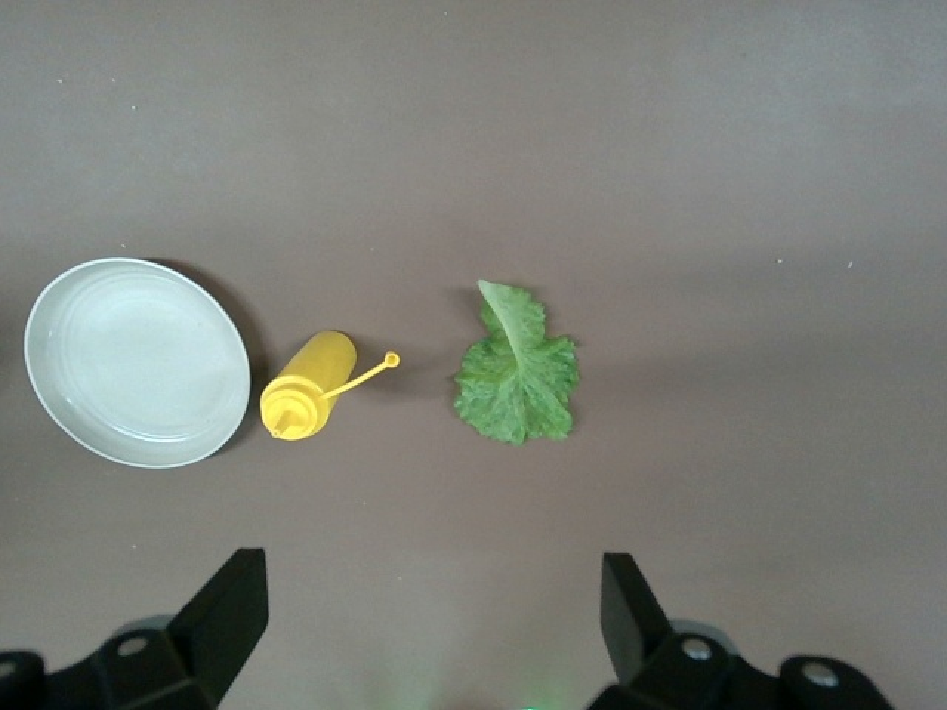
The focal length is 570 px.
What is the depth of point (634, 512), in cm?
58.3
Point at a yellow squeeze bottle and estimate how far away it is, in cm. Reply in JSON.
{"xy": [298, 403], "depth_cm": 38.5}
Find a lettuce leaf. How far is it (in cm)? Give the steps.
Location: (518, 377)
Opposite edges: (504, 442), (536, 300)
Size in pixels = sqrt((536 - 504)**2 + (442 - 300)**2) = 146 px
Physical size ~ 13.9 cm
Depth = focal length * physical size / size in pixels = 570 * 13.9 / 146 = 54.3 cm
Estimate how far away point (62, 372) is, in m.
0.520
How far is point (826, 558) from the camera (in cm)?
60.2
